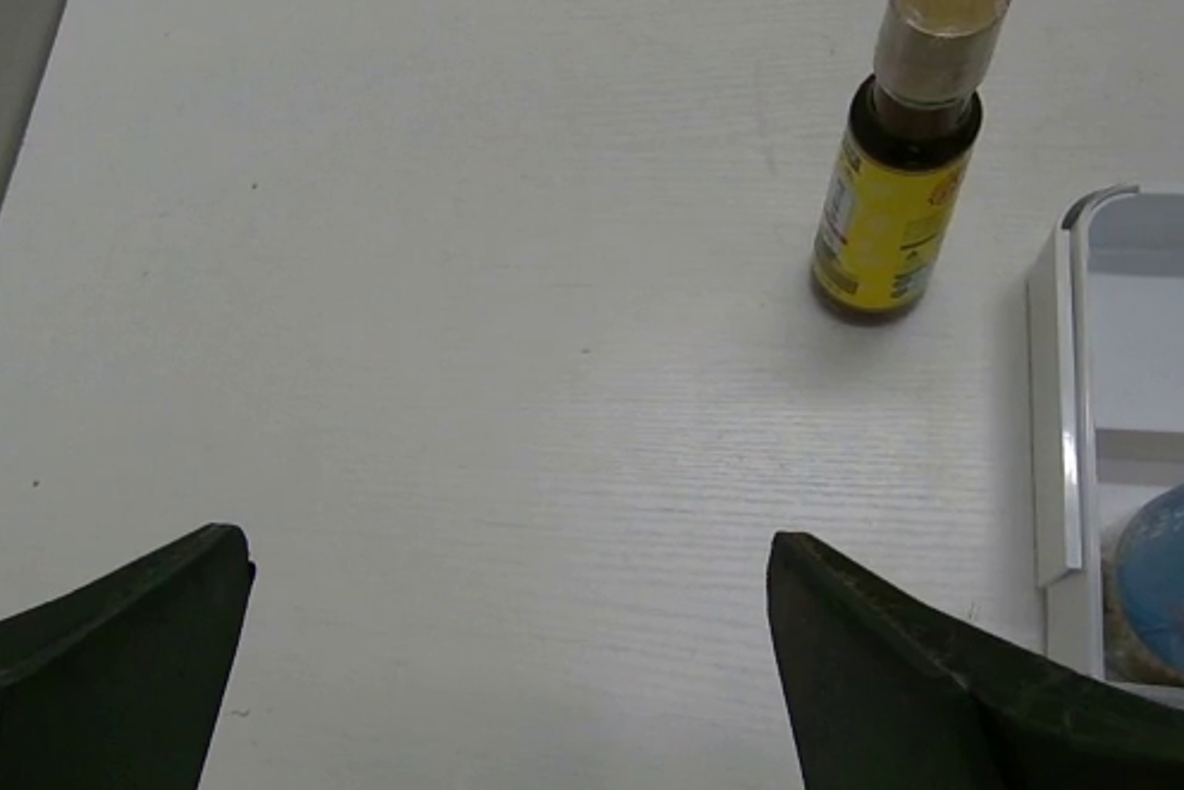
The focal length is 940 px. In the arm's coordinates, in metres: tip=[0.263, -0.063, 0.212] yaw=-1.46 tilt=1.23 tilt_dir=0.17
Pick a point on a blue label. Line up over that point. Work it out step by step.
Blue label: at (1166, 602)
Going straight down, the gripper lands at: (608, 677)
Error right in the image ≈ 0.155 m
Error up in the image ≈ 0.010 m
Image right, in the arm's axes = (cos(yaw), sin(yaw)) = (cos(-1.46), sin(-1.46)) = (0.111, -0.994)
Image up, in the arm's axes = (-sin(yaw), cos(yaw)) = (0.994, 0.111)
Move = error right · image right + error up · image up = 0.155 · (0.111, -0.994) + 0.010 · (0.994, 0.111) = (0.027, -0.153) m
New position = tip + move = (0.263, -0.063) + (0.027, -0.153) = (0.290, -0.216) m
Length of the move = √(0.027² + (-0.153)²) = 0.155 m
Lined up to begin with (within 0.02 m)? 0.155 ≥ 0.02, so no
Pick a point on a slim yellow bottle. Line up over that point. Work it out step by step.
Slim yellow bottle: at (917, 115)
Going straight down, the gripper lands at: (608, 677)
Error right in the image ≈ 0.096 m
Error up in the image ≈ 0.134 m
Image right, in the arm's axes = (cos(yaw), sin(yaw)) = (cos(-1.46), sin(-1.46)) = (0.111, -0.994)
Image up, in the arm's axes = (-sin(yaw), cos(yaw)) = (0.994, 0.111)
Move = error right · image right + error up · image up = 0.096 · (0.111, -0.994) + 0.134 · (0.994, 0.111) = (0.144, -0.081) m
New position = tip + move = (0.263, -0.063) + (0.144, -0.081) = (0.407, -0.144) m
Length of the move = √(0.144² + (-0.081)²) = 0.165 m
Lined up to begin with (within 0.02 m)? 0.165 ≥ 0.02, so no
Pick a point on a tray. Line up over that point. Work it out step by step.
Tray: at (1170, 294)
Going straight down, the gripper lands at: (608, 677)
Error right in the image ≈ 0.207 m
Error up in the image ≈ 0.130 m
Image right, in the arm's axes = (cos(yaw), sin(yaw)) = (cos(-1.46), sin(-1.46)) = (0.111, -0.994)
Image up, in the arm's axes = (-sin(yaw), cos(yaw)) = (0.994, 0.111)
Move = error right · image right + error up · image up = 0.207 · (0.111, -0.994) + 0.130 · (0.994, 0.111) = (0.152, -0.191) m
New position = tip + move = (0.263, -0.063) + (0.152, -0.191) = (0.415, -0.254) m
Length of the move = √(0.152² + (-0.191)²) = 0.244 m
Lined up to begin with (within 0.02 m)? 0.244 ≥ 0.02, so no
